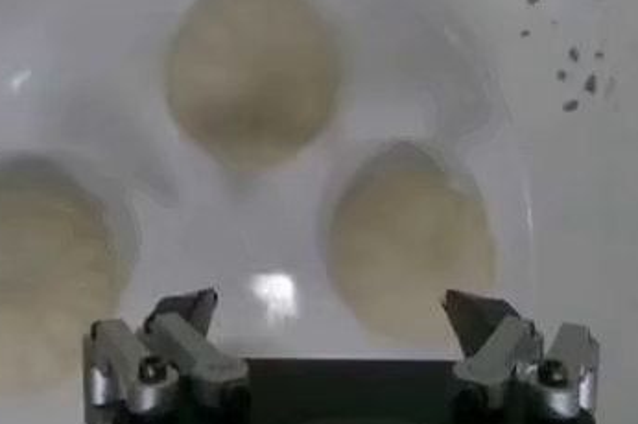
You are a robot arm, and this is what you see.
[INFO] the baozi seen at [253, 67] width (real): 8.4 cm.
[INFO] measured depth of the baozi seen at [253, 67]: 28.2 cm.
